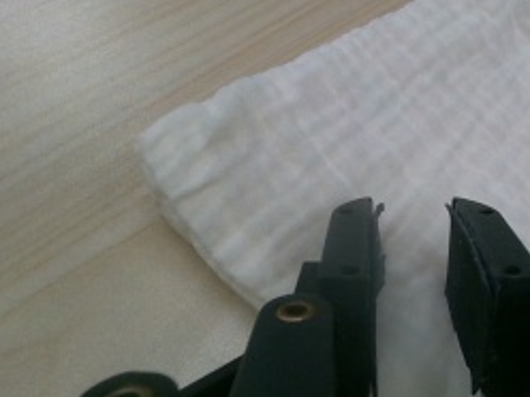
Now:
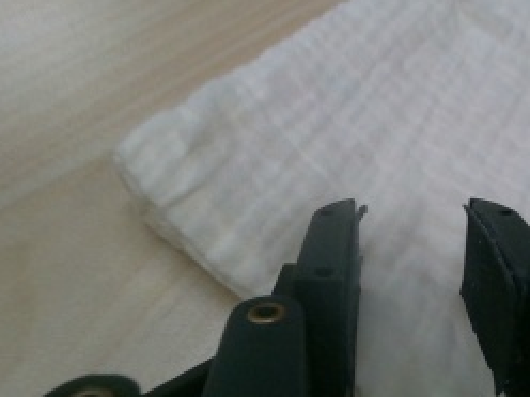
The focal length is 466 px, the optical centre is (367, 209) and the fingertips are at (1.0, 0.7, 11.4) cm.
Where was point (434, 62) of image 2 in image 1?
[482, 77]
